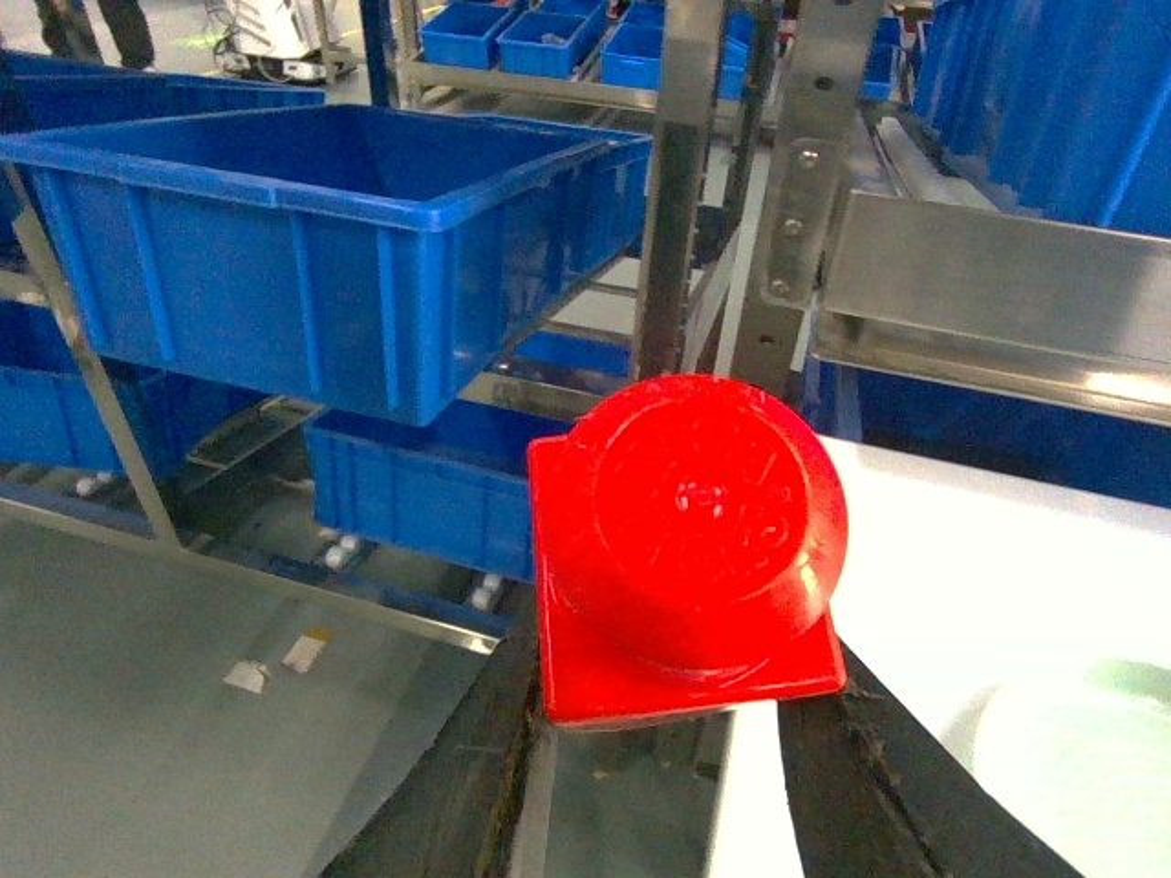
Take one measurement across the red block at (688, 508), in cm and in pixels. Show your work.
True size ~ 3.7 cm
Edge pixels: (681, 373), (700, 713)
Apparent size = sqrt((700 - 681)**2 + (713 - 373)**2) = 341 px
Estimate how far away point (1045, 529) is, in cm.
46.0
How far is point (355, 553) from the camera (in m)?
1.06
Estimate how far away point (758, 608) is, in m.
0.07
